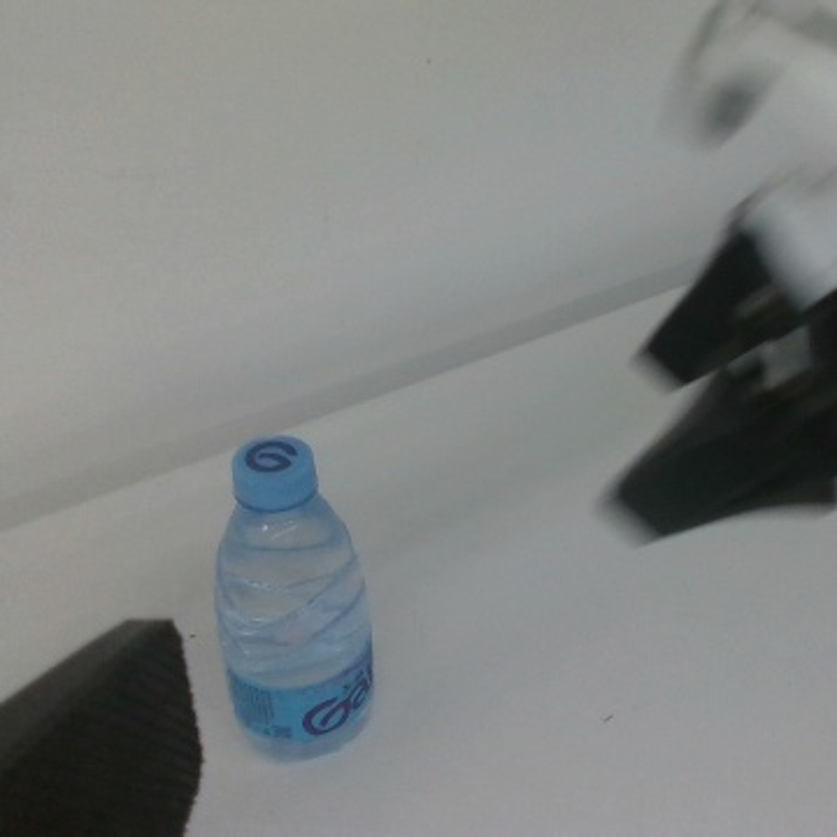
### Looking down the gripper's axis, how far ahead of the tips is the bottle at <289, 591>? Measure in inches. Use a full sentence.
Along the tool axis, the bottle at <289, 591> sits beyond the tool tip by 11.0 inches.

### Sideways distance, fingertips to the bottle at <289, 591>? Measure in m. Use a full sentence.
The arm's lateral step to align the jaws with the bottle at <289, 591> is 0.115 meters left.

